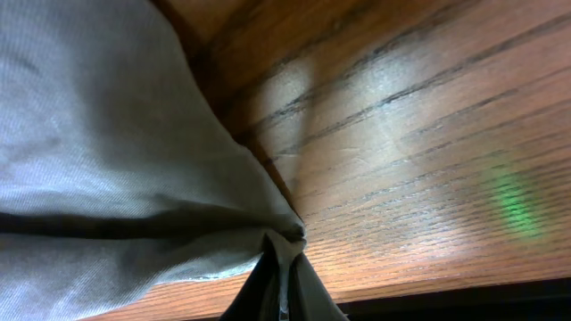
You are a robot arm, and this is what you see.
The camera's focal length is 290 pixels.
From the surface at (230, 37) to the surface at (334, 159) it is 3.6 centimeters.
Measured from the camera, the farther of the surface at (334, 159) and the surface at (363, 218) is the surface at (363, 218).
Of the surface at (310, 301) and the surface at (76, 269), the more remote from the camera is the surface at (76, 269).
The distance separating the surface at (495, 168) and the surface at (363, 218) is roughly 3.7 centimeters.
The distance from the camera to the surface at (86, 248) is 9.2 centimeters.
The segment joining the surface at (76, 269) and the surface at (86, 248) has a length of 0.9 centimeters.
